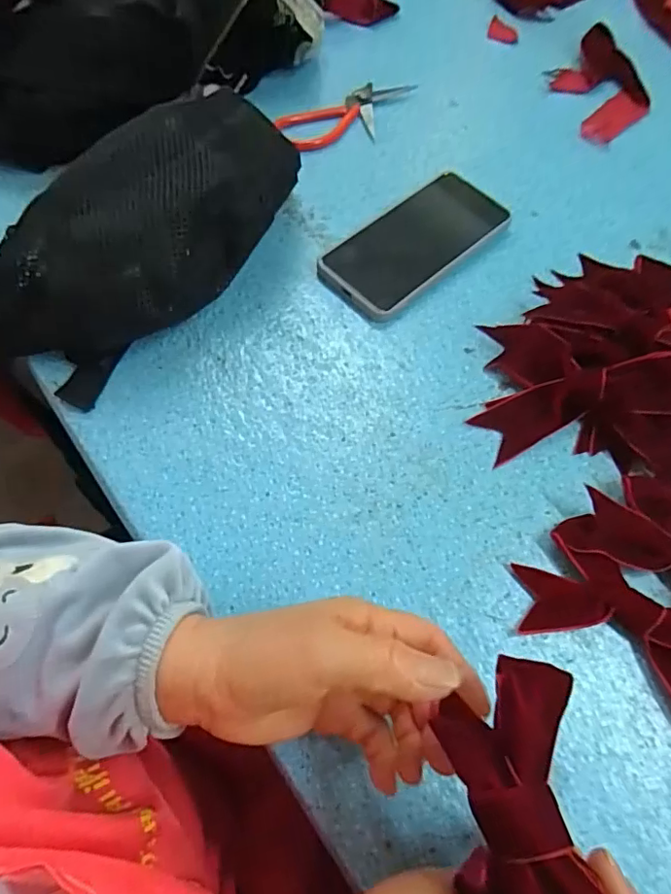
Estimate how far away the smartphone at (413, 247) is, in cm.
44.8
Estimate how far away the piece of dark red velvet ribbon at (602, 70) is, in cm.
57.3
